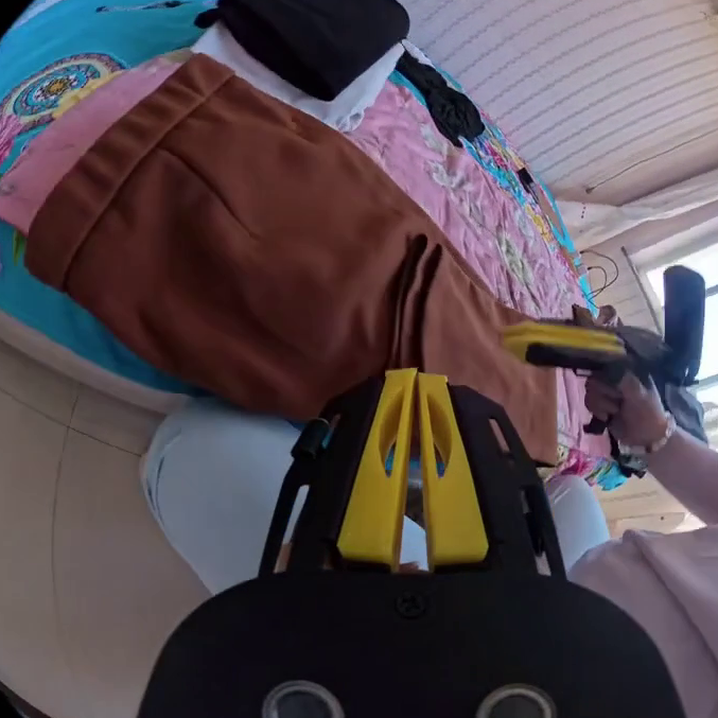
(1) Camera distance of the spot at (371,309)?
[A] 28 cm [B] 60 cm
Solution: A
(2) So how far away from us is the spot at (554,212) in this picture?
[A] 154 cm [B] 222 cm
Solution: A
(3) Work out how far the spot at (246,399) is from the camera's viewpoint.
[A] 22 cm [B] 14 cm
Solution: A
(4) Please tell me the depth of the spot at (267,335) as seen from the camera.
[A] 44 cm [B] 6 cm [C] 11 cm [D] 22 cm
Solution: D
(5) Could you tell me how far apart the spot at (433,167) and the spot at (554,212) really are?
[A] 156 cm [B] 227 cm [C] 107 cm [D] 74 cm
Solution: A
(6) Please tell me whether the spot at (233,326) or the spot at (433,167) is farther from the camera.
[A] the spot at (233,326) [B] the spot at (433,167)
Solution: B
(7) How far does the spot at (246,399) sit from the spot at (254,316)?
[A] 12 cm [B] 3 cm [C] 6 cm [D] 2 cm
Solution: C
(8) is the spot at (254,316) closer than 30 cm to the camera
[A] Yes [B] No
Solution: A
